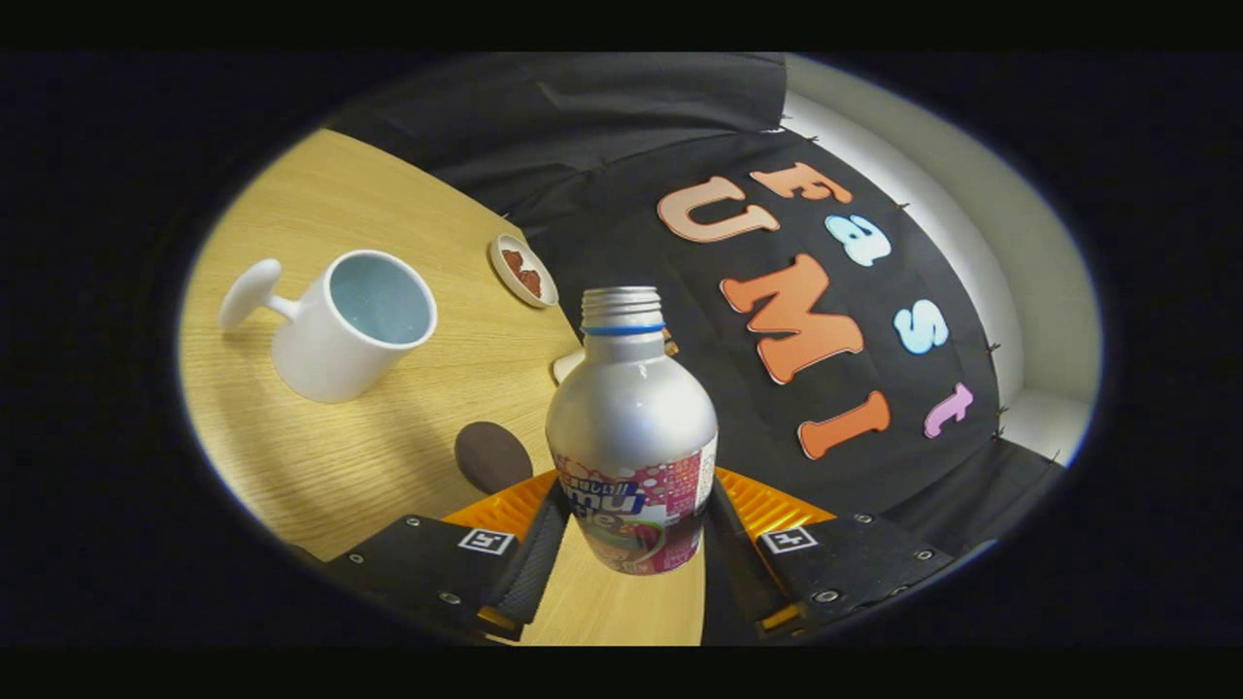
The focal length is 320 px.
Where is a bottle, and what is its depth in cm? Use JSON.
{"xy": [632, 426], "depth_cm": 9.8}
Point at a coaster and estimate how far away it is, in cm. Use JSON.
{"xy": [493, 457], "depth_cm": 27.0}
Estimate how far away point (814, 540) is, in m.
0.067
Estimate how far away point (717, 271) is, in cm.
76.7
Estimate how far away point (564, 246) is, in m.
0.864
